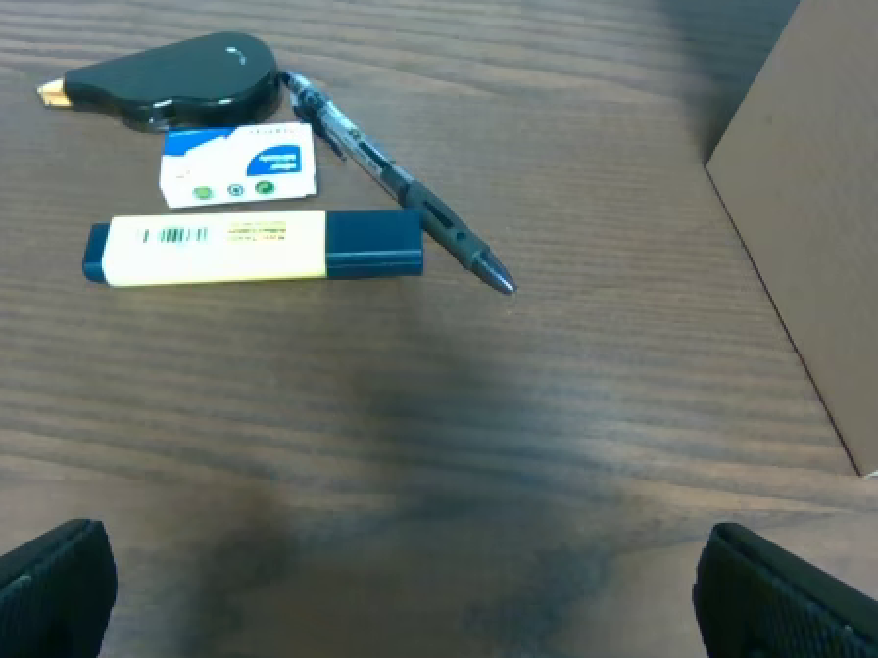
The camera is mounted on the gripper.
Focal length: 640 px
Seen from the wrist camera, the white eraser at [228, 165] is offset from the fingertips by 6.3 cm left.
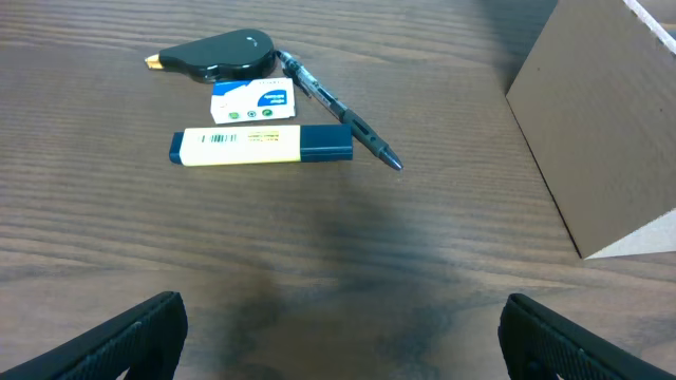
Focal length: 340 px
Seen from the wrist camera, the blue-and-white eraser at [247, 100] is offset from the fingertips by 6.3 cm left.
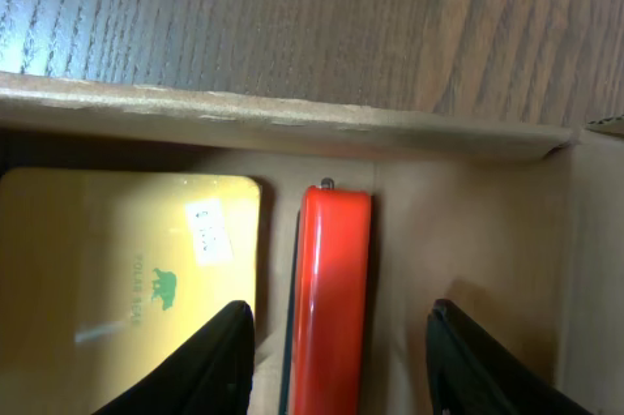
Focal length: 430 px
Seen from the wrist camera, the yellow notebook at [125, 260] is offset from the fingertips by 7.0 cm left.
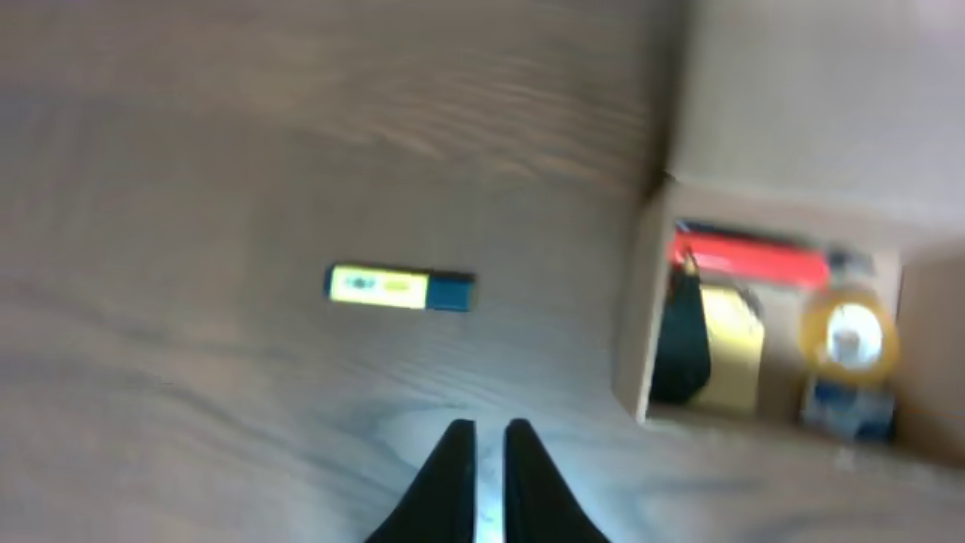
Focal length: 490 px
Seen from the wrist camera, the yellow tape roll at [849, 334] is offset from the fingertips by 25.2 cm right.
